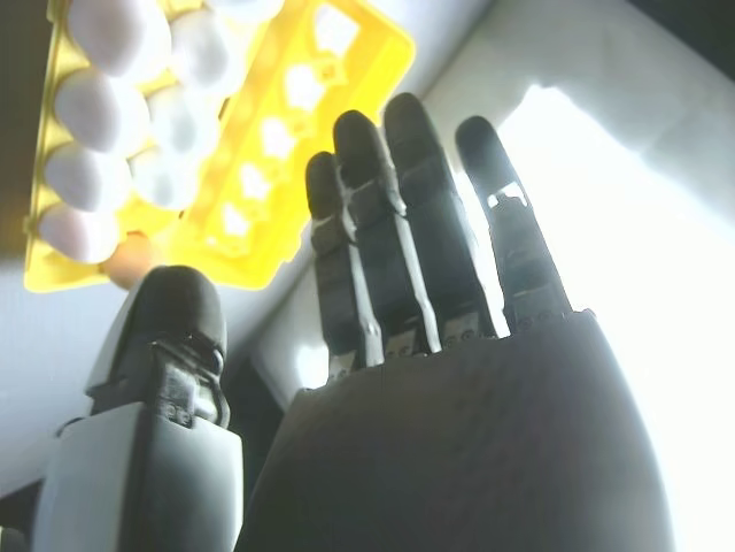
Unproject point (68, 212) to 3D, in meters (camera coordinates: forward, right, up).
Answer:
(0.171, -0.149, 0.034)

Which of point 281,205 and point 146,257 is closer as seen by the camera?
point 146,257

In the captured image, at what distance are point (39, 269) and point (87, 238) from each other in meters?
0.039

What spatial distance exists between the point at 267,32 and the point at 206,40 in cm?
6.4

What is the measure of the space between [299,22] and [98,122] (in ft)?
0.374

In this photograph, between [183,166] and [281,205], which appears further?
[281,205]

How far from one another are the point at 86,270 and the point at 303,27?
0.181 metres

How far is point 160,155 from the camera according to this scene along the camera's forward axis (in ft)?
0.574

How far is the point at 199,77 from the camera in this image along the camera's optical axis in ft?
0.519

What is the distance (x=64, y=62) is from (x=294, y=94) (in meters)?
0.122

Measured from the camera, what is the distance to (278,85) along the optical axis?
22.1 centimetres

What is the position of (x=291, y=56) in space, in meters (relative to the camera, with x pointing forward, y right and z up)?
(0.209, -0.055, 0.129)

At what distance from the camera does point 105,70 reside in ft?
0.428

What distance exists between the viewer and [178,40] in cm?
14.8

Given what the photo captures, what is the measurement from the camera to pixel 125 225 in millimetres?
216

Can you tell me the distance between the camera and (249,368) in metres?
0.730

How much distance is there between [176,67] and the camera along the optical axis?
0.153 metres

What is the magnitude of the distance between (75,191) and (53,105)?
1.34 inches

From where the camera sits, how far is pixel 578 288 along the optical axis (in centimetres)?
53.4

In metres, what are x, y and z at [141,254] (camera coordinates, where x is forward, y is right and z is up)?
(0.214, -0.142, 0.018)
